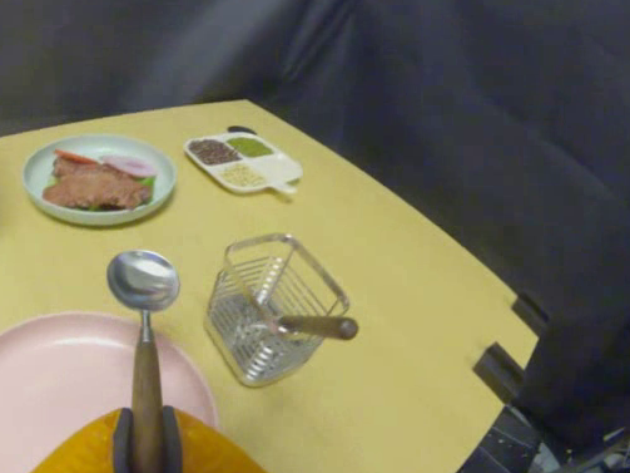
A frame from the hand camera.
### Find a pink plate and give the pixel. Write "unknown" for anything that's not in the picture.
(24, 399)

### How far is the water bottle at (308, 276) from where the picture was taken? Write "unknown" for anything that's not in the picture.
unknown

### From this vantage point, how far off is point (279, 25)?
Roughly 34.1 inches

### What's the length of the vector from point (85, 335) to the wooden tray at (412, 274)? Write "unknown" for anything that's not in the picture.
unknown

